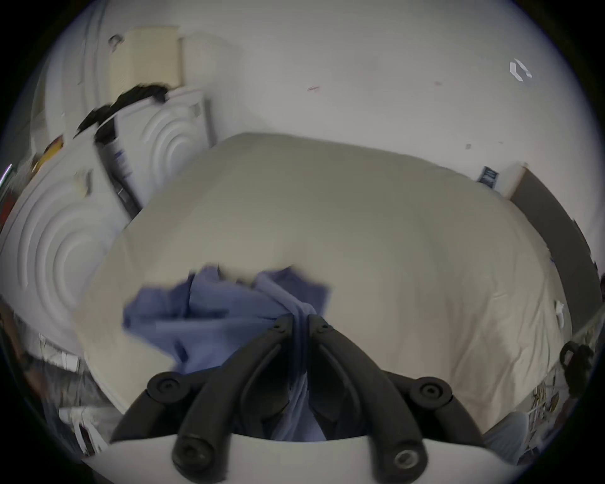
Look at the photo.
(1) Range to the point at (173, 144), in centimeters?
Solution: 58.9 cm
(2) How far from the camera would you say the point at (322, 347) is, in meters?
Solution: 0.074 m
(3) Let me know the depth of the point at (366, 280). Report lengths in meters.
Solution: 0.295 m
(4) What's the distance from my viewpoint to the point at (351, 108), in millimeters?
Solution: 731 mm
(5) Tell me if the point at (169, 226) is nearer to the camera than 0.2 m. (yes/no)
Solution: no
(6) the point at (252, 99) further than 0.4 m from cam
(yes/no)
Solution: yes
